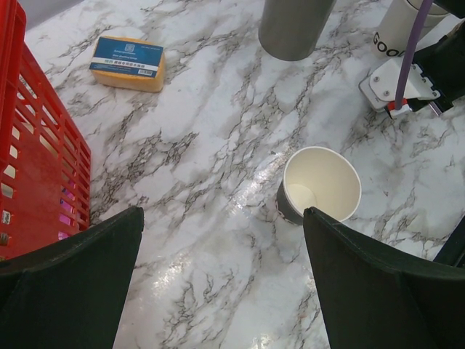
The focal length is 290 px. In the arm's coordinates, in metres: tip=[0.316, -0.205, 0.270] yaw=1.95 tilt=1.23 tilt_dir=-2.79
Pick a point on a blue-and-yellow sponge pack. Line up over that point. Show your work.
Blue-and-yellow sponge pack: pixel (128, 62)
Going straight down, the gripper lands at: (215, 256)
Gap right in the picture ≈ -0.137 m
Gap up in the picture ≈ 0.278 m
Picture right, in the arm's axes = (cos(yaw), sin(yaw)) = (cos(1.95), sin(1.95)) = (-0.370, 0.929)
Picture up, in the arm's axes = (-sin(yaw), cos(yaw)) = (-0.929, -0.370)
Move = gap right × picture right + gap up × picture up = -0.137 × (-0.370, 0.929) + 0.278 × (-0.929, -0.370) = (-0.208, -0.230) m
Goal = tip + move = (0.316, -0.205) + (-0.208, -0.230) = (0.108, -0.435) m
Length of the move = √((-0.208)² + (-0.230)²) = 0.310 m
Lined up before moving (within 0.02 m)? 0.310 ≥ 0.02, so no
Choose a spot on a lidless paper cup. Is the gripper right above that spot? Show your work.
Lidless paper cup: pixel (320, 185)
Going straight down, the gripper lands at: (215, 256)
Gap right in the picture ≈ 0.143 m
Gap up in the picture ≈ 0.092 m
Picture right, in the arm's axes = (cos(yaw), sin(yaw)) = (cos(1.95), sin(1.95)) = (-0.370, 0.929)
Picture up, in the arm's axes = (-sin(yaw), cos(yaw)) = (-0.929, -0.370)
Move = gap right × picture right + gap up × picture up = 0.143 × (-0.370, 0.929) + 0.092 × (-0.929, -0.370) = (-0.138, 0.099) m
Goal = tip + move = (0.316, -0.205) + (-0.138, 0.099) = (0.178, -0.106) m
Length of the move = √((-0.138)² + 0.099²) = 0.170 m
Lined up (within 0.02 m)? 0.170 ≥ 0.02, so no
